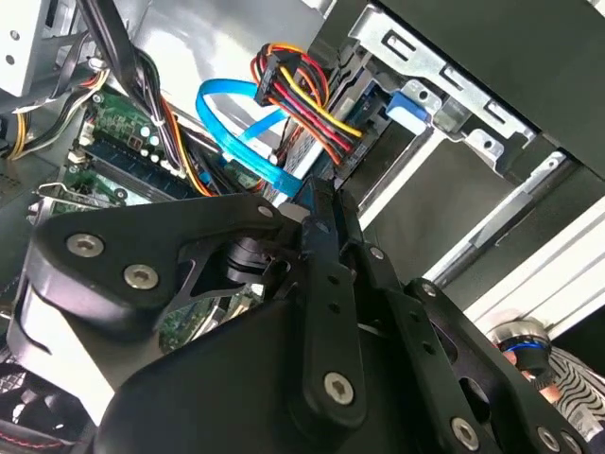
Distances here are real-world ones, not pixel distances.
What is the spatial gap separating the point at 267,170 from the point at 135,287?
0.338 feet

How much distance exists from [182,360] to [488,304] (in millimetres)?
420

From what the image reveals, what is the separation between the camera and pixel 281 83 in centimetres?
15.8

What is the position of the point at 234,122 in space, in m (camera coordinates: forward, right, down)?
(0.315, -0.056, -0.085)

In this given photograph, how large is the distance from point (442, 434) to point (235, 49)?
11.48 inches

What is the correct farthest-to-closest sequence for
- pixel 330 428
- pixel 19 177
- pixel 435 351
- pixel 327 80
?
pixel 19 177 > pixel 327 80 > pixel 435 351 > pixel 330 428

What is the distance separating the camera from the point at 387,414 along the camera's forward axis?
0.074 metres

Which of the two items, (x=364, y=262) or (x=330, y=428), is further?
(x=364, y=262)

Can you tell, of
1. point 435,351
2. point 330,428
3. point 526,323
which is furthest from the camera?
point 526,323

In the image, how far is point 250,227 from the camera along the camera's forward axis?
0.106m

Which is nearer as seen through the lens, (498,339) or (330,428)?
(330,428)

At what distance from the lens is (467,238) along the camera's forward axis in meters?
0.171

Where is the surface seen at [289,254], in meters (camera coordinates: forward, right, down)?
(0.113, -0.003, 0.009)

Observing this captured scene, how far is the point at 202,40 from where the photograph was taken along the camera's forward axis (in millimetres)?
286

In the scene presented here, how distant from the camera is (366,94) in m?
0.162

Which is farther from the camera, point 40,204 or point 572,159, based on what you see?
point 40,204

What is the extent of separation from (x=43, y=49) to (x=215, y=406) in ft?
0.761

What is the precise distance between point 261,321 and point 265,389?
0.017 metres

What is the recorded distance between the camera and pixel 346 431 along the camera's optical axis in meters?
0.060

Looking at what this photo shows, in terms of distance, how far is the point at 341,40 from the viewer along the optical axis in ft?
0.424

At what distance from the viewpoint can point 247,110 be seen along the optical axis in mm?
309

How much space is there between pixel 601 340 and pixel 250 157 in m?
0.514

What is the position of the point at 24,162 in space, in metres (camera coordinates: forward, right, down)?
(0.320, -0.239, -0.053)
